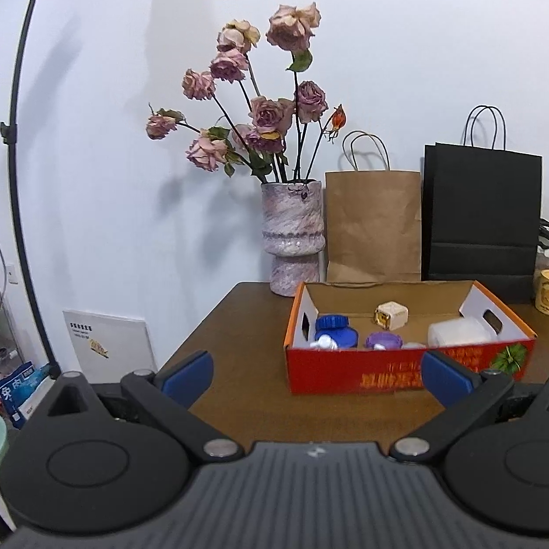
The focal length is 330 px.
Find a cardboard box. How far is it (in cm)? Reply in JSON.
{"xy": [359, 370], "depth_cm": 36.7}
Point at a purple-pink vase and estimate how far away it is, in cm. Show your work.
Location: (293, 223)
Edges: (263, 240), (324, 237)
Apparent size = √((324 − 263)² + (240 − 237)²) = 61 px
Actual size ≈ 12.5 cm
Distance = focal length × actual size ÷ apparent size = 330 × 12.5 ÷ 61 = 67.6 cm
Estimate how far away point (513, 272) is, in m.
0.610
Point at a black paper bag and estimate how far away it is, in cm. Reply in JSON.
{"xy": [481, 196], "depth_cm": 58.3}
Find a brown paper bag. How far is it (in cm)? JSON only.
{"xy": [374, 209], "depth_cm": 66.4}
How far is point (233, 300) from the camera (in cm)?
67.7
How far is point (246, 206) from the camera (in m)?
0.758
